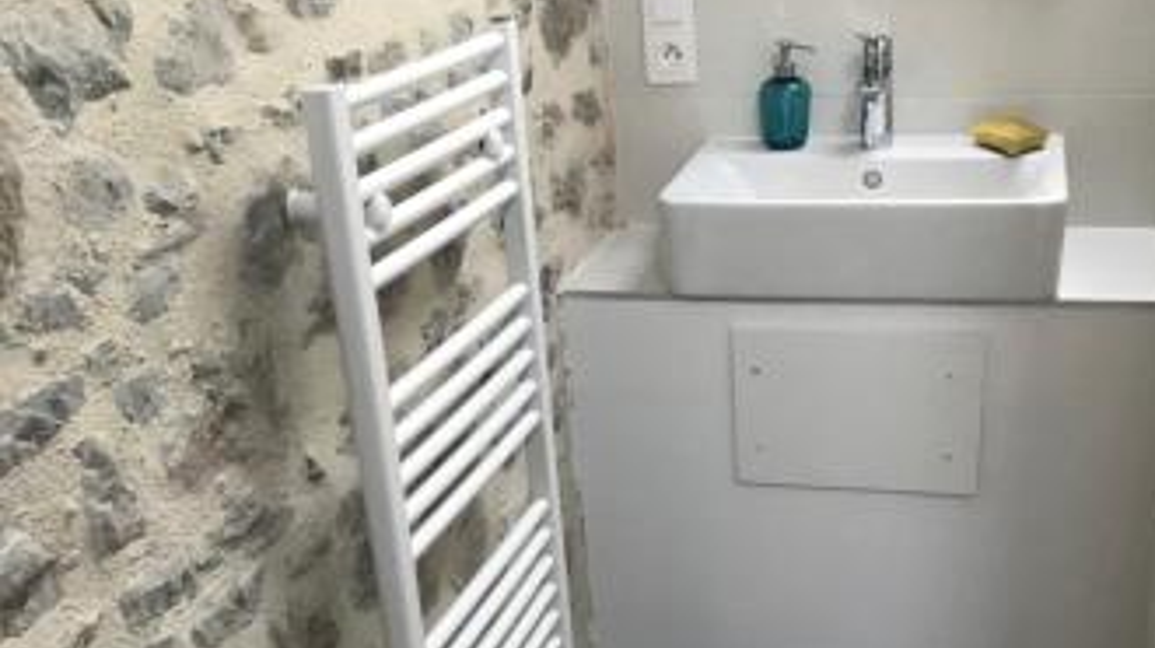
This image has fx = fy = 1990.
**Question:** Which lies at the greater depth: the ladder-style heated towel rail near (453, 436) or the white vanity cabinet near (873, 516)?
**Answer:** the white vanity cabinet

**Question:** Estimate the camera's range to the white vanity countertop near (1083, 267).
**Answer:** 2.68m

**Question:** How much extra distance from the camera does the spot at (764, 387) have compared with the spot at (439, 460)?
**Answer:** 0.47m

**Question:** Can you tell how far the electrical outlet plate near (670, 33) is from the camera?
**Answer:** 2.83m

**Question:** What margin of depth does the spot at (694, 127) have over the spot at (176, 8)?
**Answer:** 1.02m

